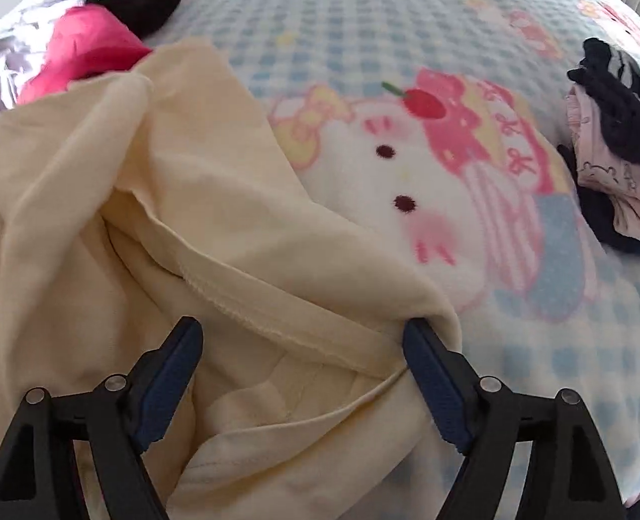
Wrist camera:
Would you say the spot at pixel <249, 225> is behind the spot at pixel <482, 126>, depth-wise, from the camera's view? Yes or no?
No
What is the depth value of the spot at pixel <93, 340>? (in inches) Just the number.
3.7
Which one's further back, the spot at pixel <388, 232> or the spot at pixel <73, 321>?
spot at pixel <388, 232>
Estimate how far from the lens the spot at pixel <325, 381> is. (in inches) Just the number.
4.4
What distance is there between the spot at pixel <249, 225> and the spot at pixel <482, 126>? (in inches) Just the number.
7.2
Can you tell how far the spot at pixel <296, 441> is from the camera? (in inches) Just the number.
3.7
